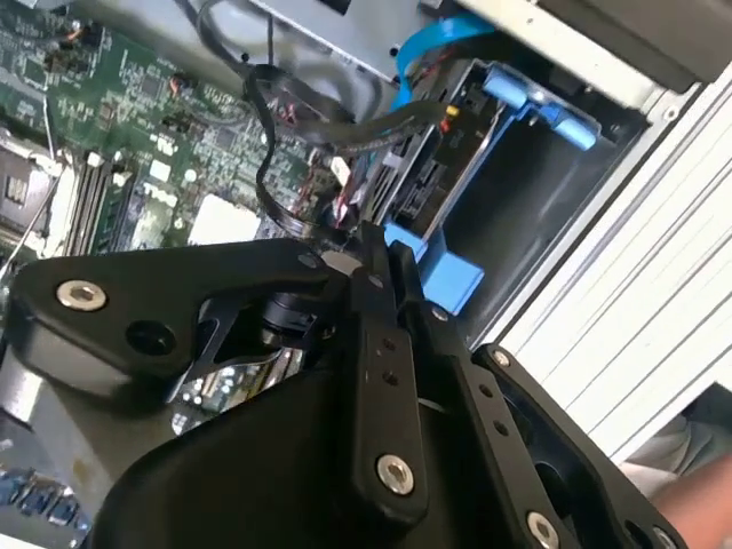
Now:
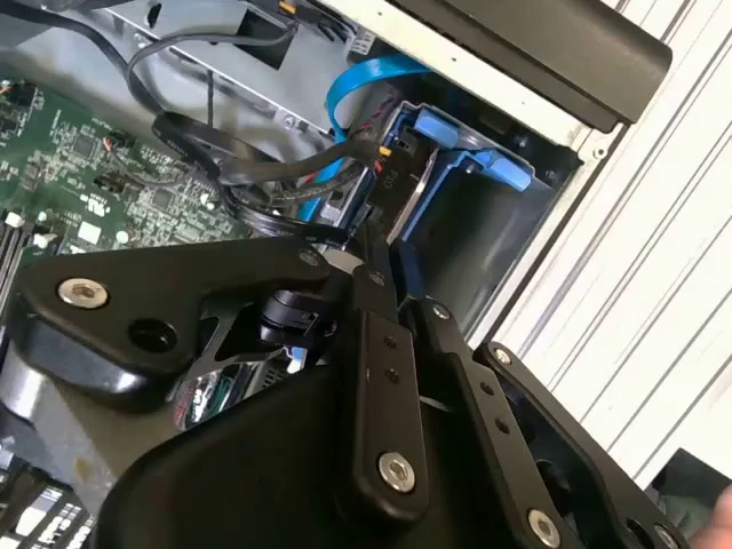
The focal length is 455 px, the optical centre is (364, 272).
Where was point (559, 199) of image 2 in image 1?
[623, 159]
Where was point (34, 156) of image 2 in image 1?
[107, 96]
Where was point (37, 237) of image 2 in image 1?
[116, 176]
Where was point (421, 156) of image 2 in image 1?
[487, 113]
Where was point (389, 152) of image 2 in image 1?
[456, 111]
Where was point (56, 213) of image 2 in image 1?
[129, 152]
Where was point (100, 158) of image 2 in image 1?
[166, 98]
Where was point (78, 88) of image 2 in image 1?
[141, 26]
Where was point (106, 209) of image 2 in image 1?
[174, 148]
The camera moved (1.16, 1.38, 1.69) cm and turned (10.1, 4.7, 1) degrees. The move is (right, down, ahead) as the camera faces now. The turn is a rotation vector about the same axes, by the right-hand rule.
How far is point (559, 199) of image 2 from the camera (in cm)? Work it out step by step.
Same point in image 1: (623, 159)
Lens distortion: small
With the camera's turn undone = (623, 159) rotated by (-10.1, -4.7, -1) degrees = (568, 240)
Disparity in y = 240 - 199 = 41 px
Pixels from centre = 240 - 272 = -32 px
Depth = (focal length × move down - pixels from centre × move ahead) / disparity = (455 × 1.38 - (-32) × 1.69) / 41 = (627.9 - (-54.08)) / 41 = 681.98 / 41 = 16.6 cm
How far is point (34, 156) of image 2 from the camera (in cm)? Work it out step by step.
Same point in image 1: (107, 96)
Lens distortion: small
With the camera's turn undone = (107, 96) rotated by (-10.1, -4.7, -1) degrees = (68, 182)
Disparity in x = 68 - 34 = 34 px
Pixels from centre = 68 - 364 = -296 px
Depth = (focal length × move right - pixels from centre × move ahead) / disparity = (455 × 1.16 - (-296) × 1.69) / 34 = (527.8 - (-500.24)) / 34 = 1028.04 / 34 = 30.2 cm
